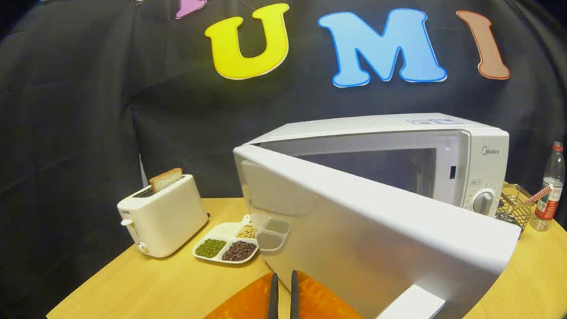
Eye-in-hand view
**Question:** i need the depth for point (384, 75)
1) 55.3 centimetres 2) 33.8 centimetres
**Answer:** 1) 55.3 centimetres

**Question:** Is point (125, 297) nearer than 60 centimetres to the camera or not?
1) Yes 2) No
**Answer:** 1) Yes

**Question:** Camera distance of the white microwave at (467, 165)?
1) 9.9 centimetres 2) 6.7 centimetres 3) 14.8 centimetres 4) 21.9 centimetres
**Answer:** 4) 21.9 centimetres

